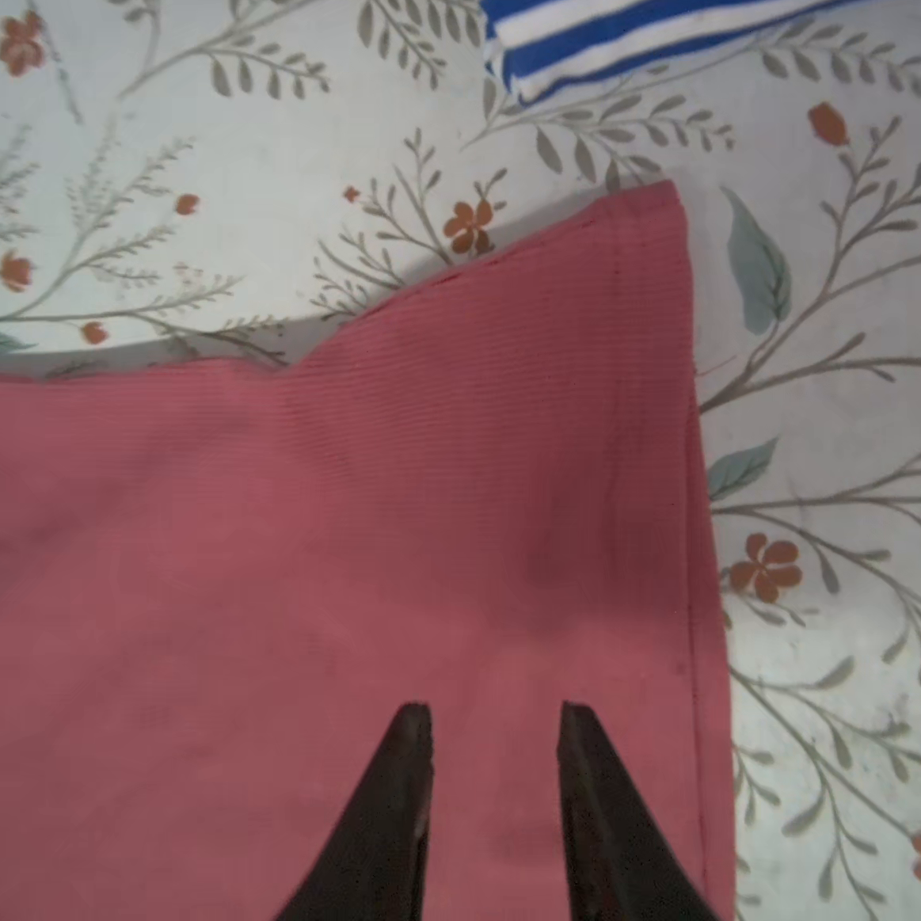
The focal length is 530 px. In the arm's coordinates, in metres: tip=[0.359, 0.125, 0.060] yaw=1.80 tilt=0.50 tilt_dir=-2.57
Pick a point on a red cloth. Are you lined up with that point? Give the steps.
Red cloth: pixel (102, 609)
Spot straight below the gripper: (520, 644)
Gap right in the image ~ -0.116 m
Gap up in the image ~ 0.004 m
Image right, in the arm's axes = (cos(yaw), sin(yaw)) = (cos(1.80), sin(1.80)) = (-0.227, 0.974)
Image up, in the arm's axes = (-sin(yaw), cos(yaw)) = (-0.974, -0.227)
Move = gap right * image right + gap up * image up = -0.116 * (-0.227, 0.974) + 0.004 * (-0.974, -0.227) = (0.022, -0.114) m
Goal = tip + move = (0.359, 0.125) + (0.022, -0.114) = (0.381, 0.011) m
Distance to move = sqrt(0.022**2 + (-0.114)**2) = 0.116 m
Lined up (within 0.02 m)? 0.116 >= 0.02, so no
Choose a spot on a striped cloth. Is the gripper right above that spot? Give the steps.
Striped cloth: pixel (572, 24)
Spot straight below the gripper: (520, 644)
Gap right in the image ~ 0.014 m
Gap up in the image ~ 0.126 m
Image right, in the arm's axes = (cos(yaw), sin(yaw)) = (cos(1.80), sin(1.80)) = (-0.227, 0.974)
Image up, in the arm's axes = (-sin(yaw), cos(yaw)) = (-0.974, -0.227)
Move = gap right * image right + gap up * image up = 0.014 * (-0.227, 0.974) + 0.126 * (-0.974, -0.227) = (-0.126, -0.015) m
Goal = tip + move = (0.359, 0.125) + (-0.126, -0.015) = (0.233, 0.110) m
Distance to move = sqrt((-0.126)**2 + (-0.015)**2) = 0.127 m
Lined up (within 0.02 m)? 0.127 >= 0.02, so no
